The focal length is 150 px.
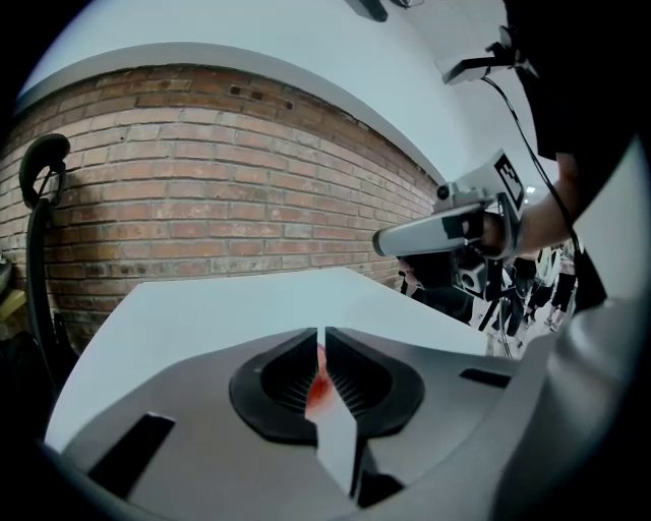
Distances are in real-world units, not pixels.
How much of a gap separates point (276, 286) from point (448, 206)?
0.443m

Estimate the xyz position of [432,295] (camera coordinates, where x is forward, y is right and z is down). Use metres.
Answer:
(1.030, 0.831, 0.289)

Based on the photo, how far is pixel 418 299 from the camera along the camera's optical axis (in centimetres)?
109.6

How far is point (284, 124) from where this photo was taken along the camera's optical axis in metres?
0.408

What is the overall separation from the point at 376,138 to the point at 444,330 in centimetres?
84.1

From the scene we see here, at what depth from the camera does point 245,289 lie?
0.398 metres

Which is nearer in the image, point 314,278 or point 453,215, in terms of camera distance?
point 453,215

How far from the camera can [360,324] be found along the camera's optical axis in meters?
0.316

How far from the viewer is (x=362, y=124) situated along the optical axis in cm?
56.6

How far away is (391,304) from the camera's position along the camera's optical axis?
0.404m

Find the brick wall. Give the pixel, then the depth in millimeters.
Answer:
(203, 182), 339 millimeters

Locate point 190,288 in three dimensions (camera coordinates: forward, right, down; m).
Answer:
(0.339, -0.370, 0.083)

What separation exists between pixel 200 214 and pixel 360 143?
2.249 ft

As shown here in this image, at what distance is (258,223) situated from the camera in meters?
0.462

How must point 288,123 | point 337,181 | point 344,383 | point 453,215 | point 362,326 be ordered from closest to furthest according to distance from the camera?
point 344,383
point 453,215
point 362,326
point 288,123
point 337,181

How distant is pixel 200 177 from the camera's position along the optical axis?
0.330 meters

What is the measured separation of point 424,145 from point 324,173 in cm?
67.4

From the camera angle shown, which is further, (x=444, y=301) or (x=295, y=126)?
(x=444, y=301)
